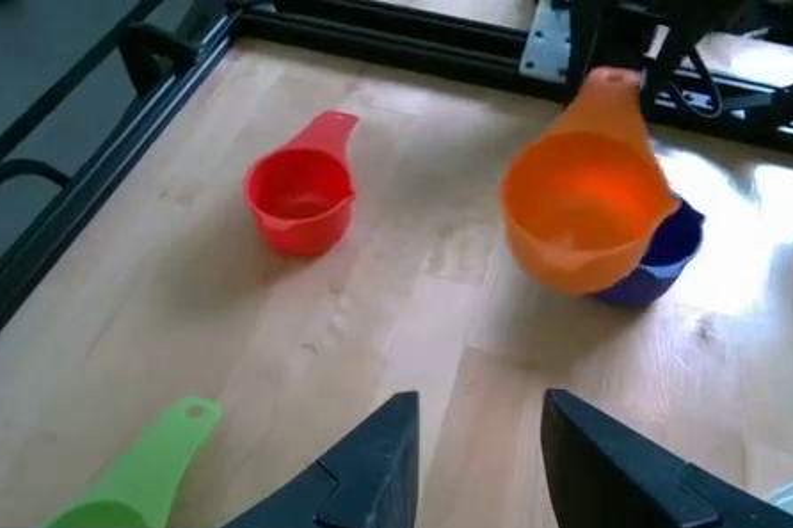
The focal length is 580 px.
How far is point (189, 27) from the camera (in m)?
0.543
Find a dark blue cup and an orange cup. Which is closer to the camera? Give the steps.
Dark blue cup: at (678, 237), depth ~ 39.1 cm
Orange cup: at (591, 201), depth ~ 28.6 cm
Compare the depths: 28.6 < 39.1
Closer: orange cup
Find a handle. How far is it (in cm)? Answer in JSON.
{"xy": [128, 500], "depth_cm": 29.2}
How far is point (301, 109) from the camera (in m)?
0.514
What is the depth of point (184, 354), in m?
0.374
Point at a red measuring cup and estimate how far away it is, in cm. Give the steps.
Location: (297, 180)
Edges: (246, 178), (353, 185)
Span in the image = sqrt((353 - 246)**2 + (185 - 178)**2) = 107 px
Actual span ~ 7.4 cm
Depth = focal length * actual span / span in the image = 580 * 7.4 / 107 = 40.1 cm
